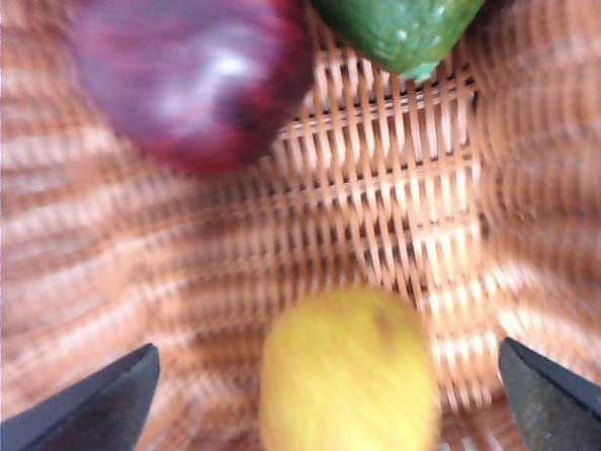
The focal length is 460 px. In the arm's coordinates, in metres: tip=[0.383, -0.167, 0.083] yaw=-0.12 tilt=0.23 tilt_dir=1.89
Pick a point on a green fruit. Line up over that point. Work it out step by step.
Green fruit: at (405, 24)
Spot straight below the gripper: (337, 343)
Gap right in the image ≈ 0.017 m
Gap up in the image ≈ 0.083 m
Image right, in the arm's axes = (cos(yaw), sin(yaw)) = (cos(-0.12), sin(-0.12)) = (0.993, -0.120)
Image up, in the arm's axes = (-sin(yaw), cos(yaw)) = (0.120, 0.993)
Move = gap right × image right + gap up × image up = 0.017 × (0.993, -0.120) + 0.083 × (0.120, 0.993) = (0.027, 0.080) m
New position = tip + move = (0.383, -0.167) + (0.027, 0.080) = (0.410, -0.087) m
Distance to move = √(0.027² + 0.080²) = 0.084 m
Lined up before the move (within 0.02 m)? 0.084 ≥ 0.02, so no
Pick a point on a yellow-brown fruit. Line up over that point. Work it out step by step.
Yellow-brown fruit: at (349, 388)
Spot straight below the gripper: (337, 343)
Gap right in the image ≈ 0.004 m
Gap up in the image ≈ -0.014 m
Image right, in the arm's axes = (cos(yaw), sin(yaw)) = (cos(-0.12), sin(-0.12)) = (0.993, -0.120)
Image up, in the arm's axes = (-sin(yaw), cos(yaw)) = (0.120, 0.993)
Move = gap right × image right + gap up × image up = 0.004 × (0.993, -0.120) + (-0.014) × (0.120, 0.993) = (0.002, -0.014) m
New position = tip + move = (0.383, -0.167) + (0.002, -0.014) = (0.385, -0.181) m
Distance to move = √(0.002² + (-0.014)²) = 0.014 m
Lined up before the move (within 0.02 m)? 0.014 < 0.02, so yes
